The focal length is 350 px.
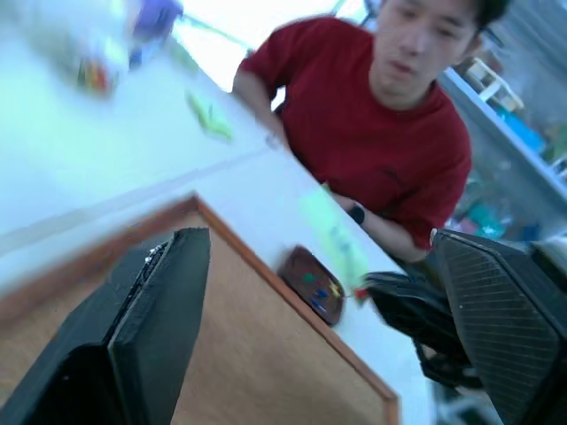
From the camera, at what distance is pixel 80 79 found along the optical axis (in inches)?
13.37

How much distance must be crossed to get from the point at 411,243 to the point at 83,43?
2.466ft

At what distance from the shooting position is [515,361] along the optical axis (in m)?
0.067

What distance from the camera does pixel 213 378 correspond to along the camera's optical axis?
0.224 meters

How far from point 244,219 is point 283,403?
0.210 meters

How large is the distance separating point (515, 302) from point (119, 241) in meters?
0.238

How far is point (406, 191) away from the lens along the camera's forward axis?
81.3 cm

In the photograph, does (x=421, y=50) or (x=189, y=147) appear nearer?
(x=189, y=147)

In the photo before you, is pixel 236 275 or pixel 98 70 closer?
pixel 236 275

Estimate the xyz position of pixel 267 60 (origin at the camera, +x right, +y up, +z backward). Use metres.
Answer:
(-0.038, 0.368, -0.830)

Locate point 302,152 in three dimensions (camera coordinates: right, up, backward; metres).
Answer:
(0.045, 0.142, -0.807)

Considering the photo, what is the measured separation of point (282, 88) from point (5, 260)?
77.0 cm

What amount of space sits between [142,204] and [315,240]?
27.4 cm

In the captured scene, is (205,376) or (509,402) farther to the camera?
(205,376)

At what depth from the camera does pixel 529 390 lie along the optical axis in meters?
0.063

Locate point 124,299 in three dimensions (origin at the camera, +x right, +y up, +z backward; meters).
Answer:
(-0.029, -0.016, -0.063)

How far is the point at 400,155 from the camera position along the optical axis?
767 mm

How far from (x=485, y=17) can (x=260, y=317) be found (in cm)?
57.0

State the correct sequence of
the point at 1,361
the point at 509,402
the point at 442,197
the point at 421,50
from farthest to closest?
the point at 442,197 > the point at 421,50 > the point at 1,361 > the point at 509,402

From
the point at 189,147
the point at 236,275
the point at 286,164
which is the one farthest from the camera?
the point at 286,164

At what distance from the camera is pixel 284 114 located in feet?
2.706

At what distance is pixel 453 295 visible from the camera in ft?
0.304

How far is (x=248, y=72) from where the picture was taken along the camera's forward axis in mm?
869
